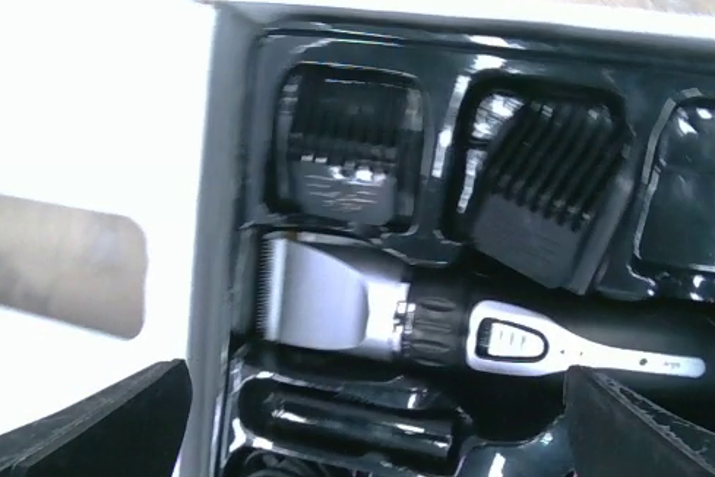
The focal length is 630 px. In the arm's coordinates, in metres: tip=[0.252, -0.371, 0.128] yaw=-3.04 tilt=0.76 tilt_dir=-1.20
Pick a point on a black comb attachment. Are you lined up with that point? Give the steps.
Black comb attachment: at (348, 141)
Where the gripper would land if lowered vertically: (427, 327)
Error right in the image ≈ -0.026 m
Error up in the image ≈ 0.061 m
Image right, in the arm's axes = (cos(yaw), sin(yaw)) = (cos(-3.04), sin(-3.04)) = (-0.995, -0.101)
Image up, in the arm's axes = (-sin(yaw), cos(yaw)) = (0.101, -0.995)
Move = error right × image right + error up × image up = -0.026 × (-0.995, -0.101) + 0.061 × (0.101, -0.995) = (0.032, -0.058) m
Target = tip + move = (0.252, -0.371) + (0.032, -0.058) = (0.284, -0.429) m
Length of the move = √(0.032² + (-0.058)²) = 0.066 m
Lined up (within 0.02 m)? 0.066 ≥ 0.02, so no
